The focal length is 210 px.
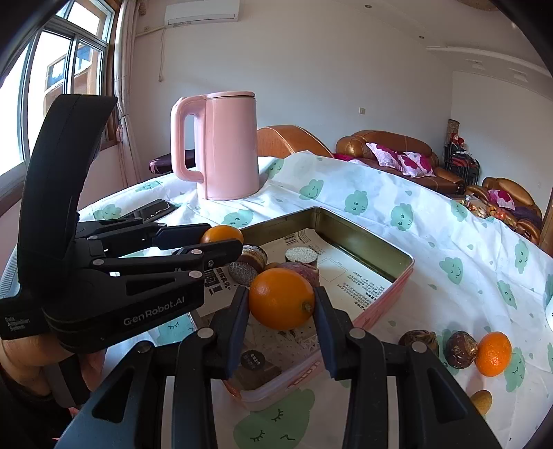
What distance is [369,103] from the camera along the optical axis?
2300 mm

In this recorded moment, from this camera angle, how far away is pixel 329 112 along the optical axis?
2.252m

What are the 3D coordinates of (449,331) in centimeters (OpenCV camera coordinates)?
(17.5, 9.6, 15.0)

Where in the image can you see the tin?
(403, 273)

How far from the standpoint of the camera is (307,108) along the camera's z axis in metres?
2.162

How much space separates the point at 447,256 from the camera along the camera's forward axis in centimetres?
25.7

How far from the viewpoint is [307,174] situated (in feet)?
1.422

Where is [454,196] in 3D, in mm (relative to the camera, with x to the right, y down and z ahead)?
(2475, -584, 2190)

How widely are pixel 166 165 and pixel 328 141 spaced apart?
1.937 meters

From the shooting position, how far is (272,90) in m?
1.944

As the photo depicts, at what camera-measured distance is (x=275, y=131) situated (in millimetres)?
1320

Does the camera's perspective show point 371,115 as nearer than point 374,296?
No

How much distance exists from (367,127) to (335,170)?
2.735 meters

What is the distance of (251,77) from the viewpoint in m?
1.802

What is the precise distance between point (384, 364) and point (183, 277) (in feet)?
0.306

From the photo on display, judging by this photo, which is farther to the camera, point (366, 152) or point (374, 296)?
point (366, 152)

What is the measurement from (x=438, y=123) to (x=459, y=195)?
1.607m

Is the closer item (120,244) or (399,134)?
(120,244)
